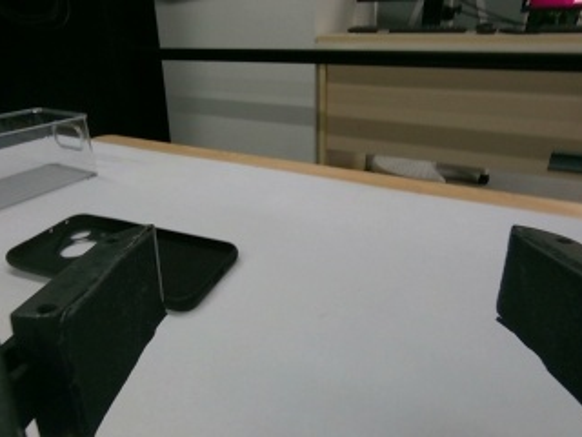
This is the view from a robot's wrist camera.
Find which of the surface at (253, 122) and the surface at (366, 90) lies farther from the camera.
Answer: The surface at (253, 122).
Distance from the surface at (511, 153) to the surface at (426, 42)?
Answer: The distance is about 1.5 feet.
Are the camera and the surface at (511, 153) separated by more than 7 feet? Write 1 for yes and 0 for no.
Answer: 0
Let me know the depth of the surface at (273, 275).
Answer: Maybe 0.9 feet.
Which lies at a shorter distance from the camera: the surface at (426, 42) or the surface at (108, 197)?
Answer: Pretty sure it's the surface at (108, 197).
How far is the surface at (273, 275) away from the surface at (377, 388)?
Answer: About 0.4 feet, straight-line.
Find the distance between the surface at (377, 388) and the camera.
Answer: Looks like 0.7 feet.
